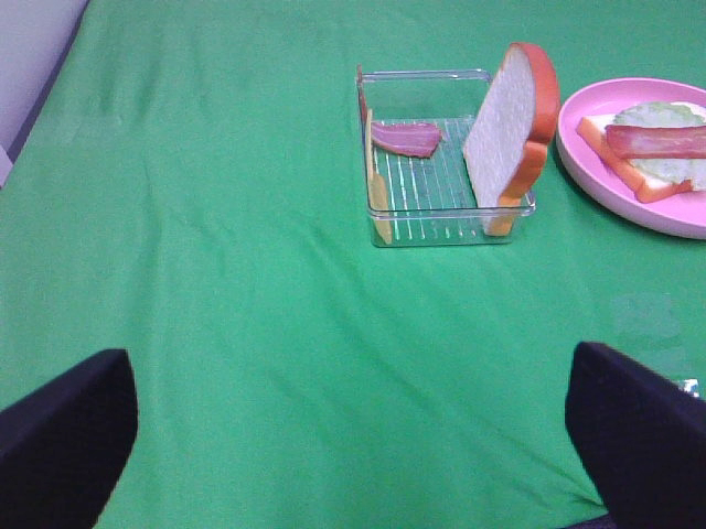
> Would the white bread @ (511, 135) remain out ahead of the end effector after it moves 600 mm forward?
no
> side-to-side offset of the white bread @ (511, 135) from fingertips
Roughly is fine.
0.13 m to the right
